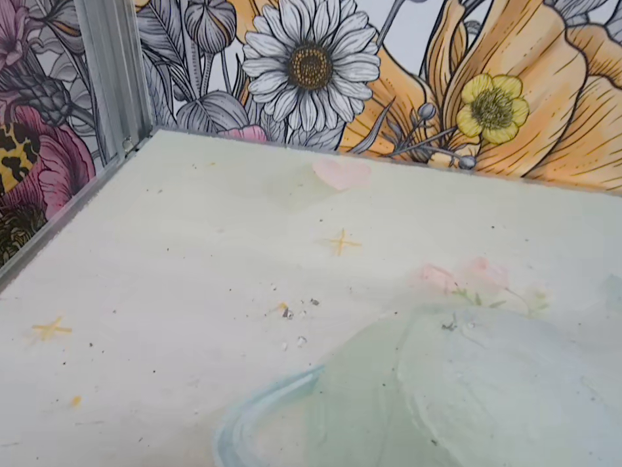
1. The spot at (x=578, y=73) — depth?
About 15.7 inches.
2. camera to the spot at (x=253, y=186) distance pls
About 14.8 inches.
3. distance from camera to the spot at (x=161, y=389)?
About 8.6 inches.
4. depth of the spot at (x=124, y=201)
About 13.6 inches.
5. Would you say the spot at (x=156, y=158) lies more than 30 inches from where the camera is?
Nope.
